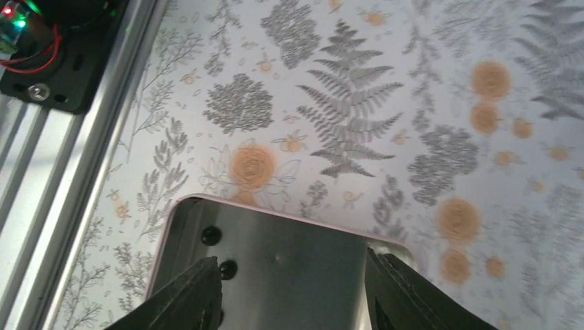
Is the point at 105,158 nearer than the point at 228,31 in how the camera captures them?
Yes

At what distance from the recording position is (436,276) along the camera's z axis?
26.4 centimetres

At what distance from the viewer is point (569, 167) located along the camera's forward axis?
0.287 metres

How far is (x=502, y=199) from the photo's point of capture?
0.912 ft

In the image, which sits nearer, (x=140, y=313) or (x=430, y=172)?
(x=140, y=313)

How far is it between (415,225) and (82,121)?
31.4 centimetres

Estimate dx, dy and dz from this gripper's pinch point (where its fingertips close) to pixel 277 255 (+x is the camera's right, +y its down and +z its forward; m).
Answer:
(-0.016, 0.042, 0.159)

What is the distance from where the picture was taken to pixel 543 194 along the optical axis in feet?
0.923

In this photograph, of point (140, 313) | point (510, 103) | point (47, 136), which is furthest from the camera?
point (510, 103)

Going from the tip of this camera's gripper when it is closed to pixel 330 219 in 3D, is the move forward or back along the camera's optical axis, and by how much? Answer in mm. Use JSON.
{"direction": "forward", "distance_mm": 169}

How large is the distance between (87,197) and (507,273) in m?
0.382

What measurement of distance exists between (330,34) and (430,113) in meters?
0.124

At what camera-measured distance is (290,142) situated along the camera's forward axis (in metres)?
0.272

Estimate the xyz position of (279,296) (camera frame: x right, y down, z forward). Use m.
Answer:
(-0.011, 0.110, 0.250)

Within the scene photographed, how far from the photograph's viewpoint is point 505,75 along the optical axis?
29.6 centimetres

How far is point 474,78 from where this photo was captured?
293 mm

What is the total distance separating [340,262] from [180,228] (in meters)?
0.138

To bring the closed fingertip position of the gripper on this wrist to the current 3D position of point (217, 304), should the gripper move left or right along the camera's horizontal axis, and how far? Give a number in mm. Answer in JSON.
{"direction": "left", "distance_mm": 26}

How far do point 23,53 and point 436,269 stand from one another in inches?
15.93

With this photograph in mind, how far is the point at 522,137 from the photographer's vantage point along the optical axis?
28.8 cm

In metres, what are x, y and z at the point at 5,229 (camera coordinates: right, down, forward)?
(-0.237, 0.051, 0.241)

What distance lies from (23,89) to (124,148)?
0.094 meters

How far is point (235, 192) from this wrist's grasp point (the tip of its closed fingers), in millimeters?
175

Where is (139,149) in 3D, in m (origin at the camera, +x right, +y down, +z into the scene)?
(-0.137, -0.016, 0.262)

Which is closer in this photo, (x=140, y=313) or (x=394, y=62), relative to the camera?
(x=140, y=313)

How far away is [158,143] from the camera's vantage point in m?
0.264

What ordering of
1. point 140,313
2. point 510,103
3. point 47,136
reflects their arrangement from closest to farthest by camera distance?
1. point 140,313
2. point 47,136
3. point 510,103
